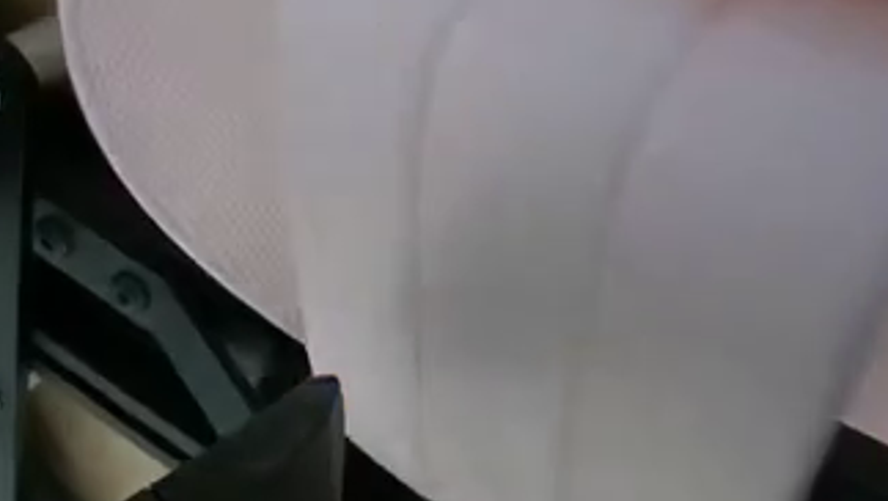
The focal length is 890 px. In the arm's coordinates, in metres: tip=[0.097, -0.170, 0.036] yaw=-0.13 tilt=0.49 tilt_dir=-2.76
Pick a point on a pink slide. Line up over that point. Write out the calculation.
Pink slide: pixel (669, 194)
Spot straight below the gripper: (505, 415)
Gap right in the picture ≈ 0.016 m
Gap up in the picture ≈ 0.037 m
Picture right, in the arm's axes = (cos(yaw), sin(yaw)) = (cos(-0.13), sin(-0.13)) = (0.992, -0.130)
Picture up, in the arm's axes = (-sin(yaw), cos(yaw)) = (0.130, 0.992)
Move = gap right × picture right + gap up × picture up = 0.016 × (0.992, -0.130) + 0.037 × (0.130, 0.992) = (0.021, 0.035) m
Goal = tip + move = (0.097, -0.170) + (0.021, 0.035) = (0.118, -0.135) m
Length of the move = √(0.021² + 0.035²) = 0.041 m
Lined up before moving (within 0.02 m)? 0.041 ≥ 0.02, so no
